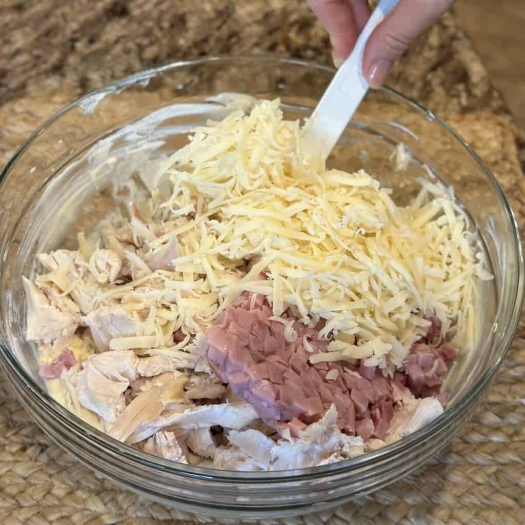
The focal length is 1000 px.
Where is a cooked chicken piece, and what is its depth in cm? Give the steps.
Pixel: (297, 447)
Opposite edges: (239, 451), (362, 440)
Size in the image = sqrt((362 - 239)**2 + (451 - 440)**2) = 123 px
Physical size ~ 5.1 cm
Distance = focal length * physical size / size in the image = 1000 * 5.1 / 123 = 41.5 cm
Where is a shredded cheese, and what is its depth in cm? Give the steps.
Pixel: (302, 244)
Opposite edges: (107, 225), (491, 276)
Size in the image = sqrt((491 - 107)**2 + (276 - 225)**2) = 387 px
Physical size ~ 18.2 cm
Distance = focal length * physical size / size in the image = 1000 * 18.2 / 387 = 47.0 cm
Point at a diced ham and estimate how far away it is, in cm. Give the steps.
Pixel: (307, 383)
Opposite edges: (206, 351), (436, 393)
Size in the image = sqrt((436 - 206)**2 + (393 - 351)**2) = 234 px
Physical size ~ 10.1 cm
Distance = focal length * physical size / size in the image = 1000 * 10.1 / 234 = 43.2 cm
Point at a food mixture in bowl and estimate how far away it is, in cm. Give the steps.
Pixel: (260, 305)
Opposite edges: (27, 327), (490, 277)
Size in the image = sqrt((490 - 27)**2 + (327 - 277)**2) = 466 px
Physical size ~ 21.3 cm
Distance = focal length * physical size / size in the image = 1000 * 21.3 / 466 = 45.7 cm
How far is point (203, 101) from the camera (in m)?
0.570
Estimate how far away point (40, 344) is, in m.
0.471
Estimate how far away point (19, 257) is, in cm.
50.2
